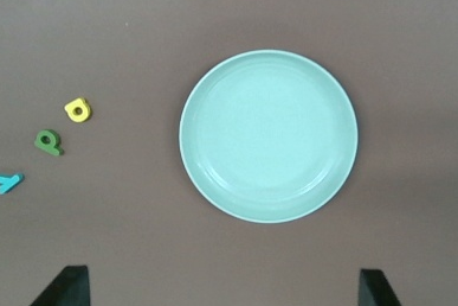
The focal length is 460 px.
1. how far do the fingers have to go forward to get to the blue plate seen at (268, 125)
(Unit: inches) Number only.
14.5
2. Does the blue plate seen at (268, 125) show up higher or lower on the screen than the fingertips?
higher
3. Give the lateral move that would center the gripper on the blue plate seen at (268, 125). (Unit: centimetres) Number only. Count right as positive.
2.5
